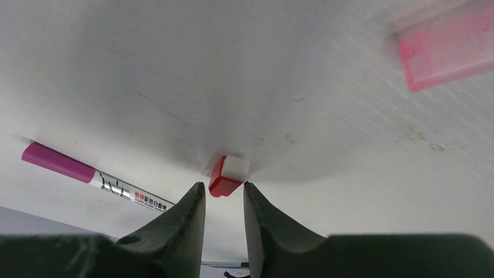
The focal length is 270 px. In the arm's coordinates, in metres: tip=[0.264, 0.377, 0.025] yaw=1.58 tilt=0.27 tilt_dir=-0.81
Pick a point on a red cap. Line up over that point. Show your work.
Red cap: at (227, 176)
Where the gripper would land: (225, 185)
Error right in the picture ≈ 0.001 m
Error up in the picture ≈ 0.014 m
Picture right, in the arm's axes = (cos(yaw), sin(yaw)) = (cos(1.58), sin(1.58)) = (-0.009, 1.000)
Picture up, in the arm's axes = (-sin(yaw), cos(yaw)) = (-1.000, -0.009)
Move = error right × picture right + error up × picture up = 0.001 × (-0.009, 1.000) + 0.014 × (-1.000, -0.009) = (-0.014, 0.001) m
Target = tip + move = (0.264, 0.377) + (-0.014, 0.001) = (0.250, 0.378) m
Distance to move = √((-0.014)² + 0.001²) = 0.014 m
Lined up before moving (within 0.02 m)? 0.014 < 0.02, so yes
